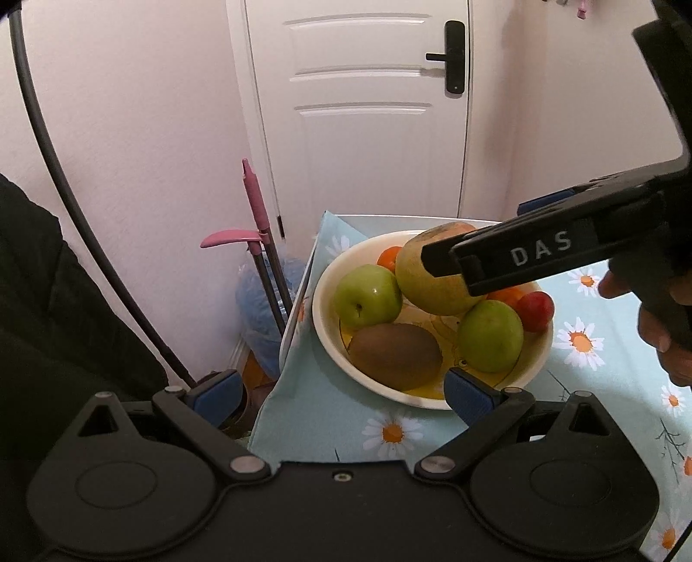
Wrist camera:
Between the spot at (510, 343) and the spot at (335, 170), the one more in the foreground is the spot at (510, 343).
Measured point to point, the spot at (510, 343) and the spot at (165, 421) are 20.3 cm apart.
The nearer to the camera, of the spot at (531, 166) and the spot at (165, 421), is the spot at (165, 421).
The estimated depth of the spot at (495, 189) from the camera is 111.5 cm.
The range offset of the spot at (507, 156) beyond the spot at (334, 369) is 76.7 cm.
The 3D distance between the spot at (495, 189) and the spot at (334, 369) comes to 116.8 cm.
